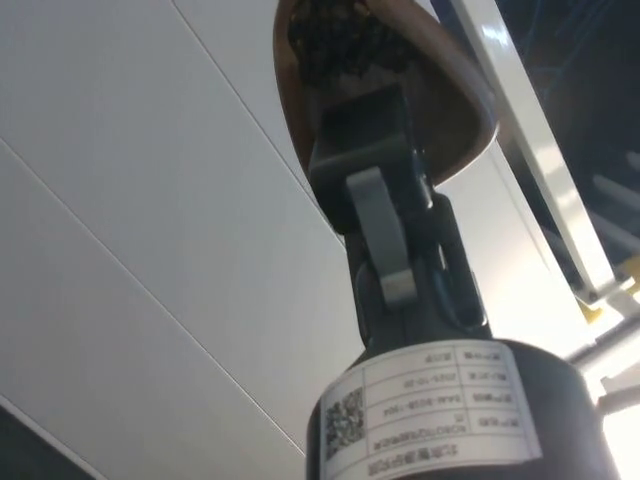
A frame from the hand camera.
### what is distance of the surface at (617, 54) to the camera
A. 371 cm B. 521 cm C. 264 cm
C.

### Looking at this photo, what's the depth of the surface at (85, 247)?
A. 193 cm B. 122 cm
B.

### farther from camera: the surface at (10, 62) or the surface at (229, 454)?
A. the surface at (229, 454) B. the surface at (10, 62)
A.

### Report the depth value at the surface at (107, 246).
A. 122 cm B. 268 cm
A.

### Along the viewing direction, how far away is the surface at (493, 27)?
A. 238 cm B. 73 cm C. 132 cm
C.

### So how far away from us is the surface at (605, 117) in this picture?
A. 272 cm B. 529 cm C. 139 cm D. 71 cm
A.

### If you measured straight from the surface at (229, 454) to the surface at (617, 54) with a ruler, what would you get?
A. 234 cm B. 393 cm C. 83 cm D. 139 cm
A.

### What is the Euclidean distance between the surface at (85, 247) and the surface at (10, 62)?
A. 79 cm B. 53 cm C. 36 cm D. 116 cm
C.

